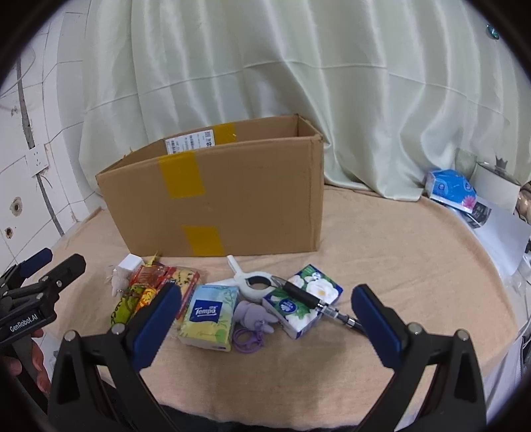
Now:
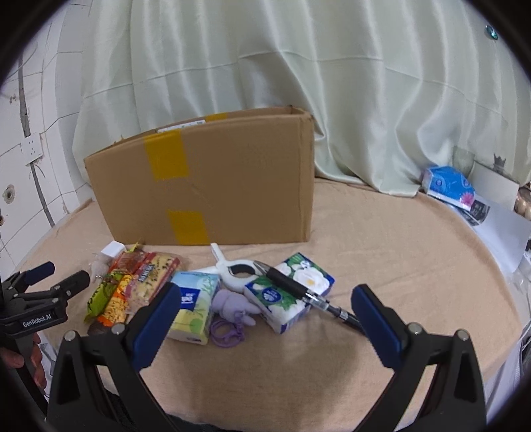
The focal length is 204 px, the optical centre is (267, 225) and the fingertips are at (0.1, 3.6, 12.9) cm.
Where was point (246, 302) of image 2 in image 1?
[265, 312]
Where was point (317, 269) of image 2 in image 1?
[327, 280]
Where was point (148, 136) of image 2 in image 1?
[162, 157]
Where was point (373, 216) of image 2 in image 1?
[378, 223]
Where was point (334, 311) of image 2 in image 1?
[343, 318]
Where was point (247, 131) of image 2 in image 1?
[261, 152]
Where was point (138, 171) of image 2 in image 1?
[153, 190]
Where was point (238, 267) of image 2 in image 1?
[254, 278]
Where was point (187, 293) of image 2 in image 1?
[210, 306]
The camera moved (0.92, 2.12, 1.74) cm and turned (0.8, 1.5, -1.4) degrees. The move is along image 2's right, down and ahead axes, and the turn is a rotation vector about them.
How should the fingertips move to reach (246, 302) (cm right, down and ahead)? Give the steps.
In image 1: (265, 312)
Lens distortion: too large to triangulate
Estimated depth: about 17.2 cm
Right of the camera: about -1.8 cm
Down from the camera: about 6.9 cm
From the fingertips = (right, down, depth) - fingertips = (-1.8, 6.9, 17.2) - (0.1, 3.6, 12.9) = (-1.9, 3.3, 4.3) cm
Between the fingers? no
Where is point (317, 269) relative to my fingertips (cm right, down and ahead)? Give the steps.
In image 1: (327, 280)
Lens distortion: too large to triangulate
Estimated depth: about 19.4 cm
Right of the camera: about 5.0 cm
Down from the camera: about 4.4 cm
From the fingertips = (right, down, depth) - fingertips = (5.0, 4.4, 19.4) - (0.1, 3.6, 12.9) = (4.9, 0.8, 6.5) cm
Between the fingers? no
